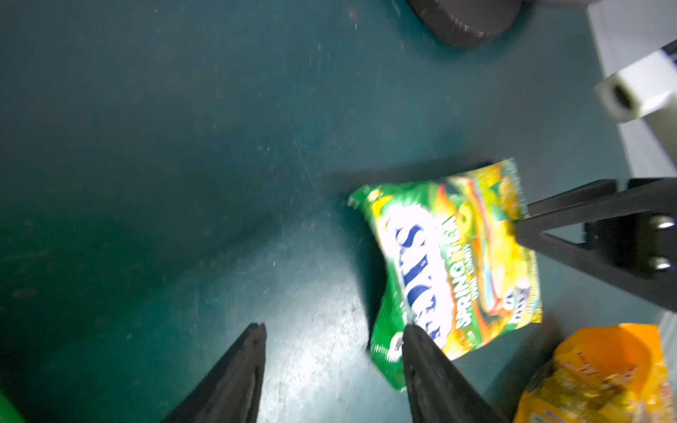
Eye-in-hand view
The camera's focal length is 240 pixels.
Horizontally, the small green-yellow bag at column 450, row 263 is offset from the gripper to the right.
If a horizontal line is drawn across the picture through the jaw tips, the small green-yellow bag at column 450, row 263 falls above it.
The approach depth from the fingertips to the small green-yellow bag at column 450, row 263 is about 5 cm.
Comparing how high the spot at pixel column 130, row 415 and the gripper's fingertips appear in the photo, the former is lower.
